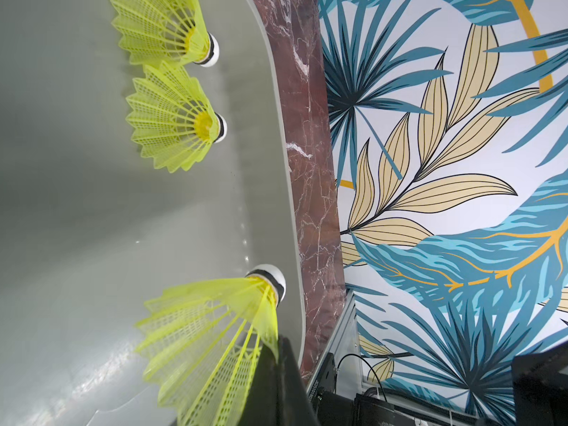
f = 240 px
<question>Tell me the distance from the viewpoint to the point at x=292, y=115. Reply in plain English.</question>
<answer>0.395 meters, roughly.</answer>
<question>Let me know how far beyond the point at x=100, y=129 the point at x=333, y=114 sits along the viewing direction. Reply in plain English.</question>
<answer>It's 0.456 meters deeper.</answer>
<question>Which is the closer of the two, the point at x=481, y=170 or the point at x=385, y=383? Reply in plain English.</question>
<answer>It looks like the point at x=481, y=170 is nearer.</answer>
<question>Camera-to-point at x=167, y=206 range? Reply in plain English.</question>
<answer>Close to 0.188 meters.</answer>
<question>I want to know how far the point at x=90, y=374 is from the camera. Reply in plain English.</question>
<answer>Around 0.141 meters.</answer>
<question>How far apart, point to point, are the point at x=333, y=114 and the point at x=167, y=206? Reply in plain English.</question>
<answer>I'd say 0.522 meters.</answer>
<question>Say how far the point at x=90, y=374 is from the point at x=100, y=129. Reply in plain English.</question>
<answer>0.142 meters</answer>
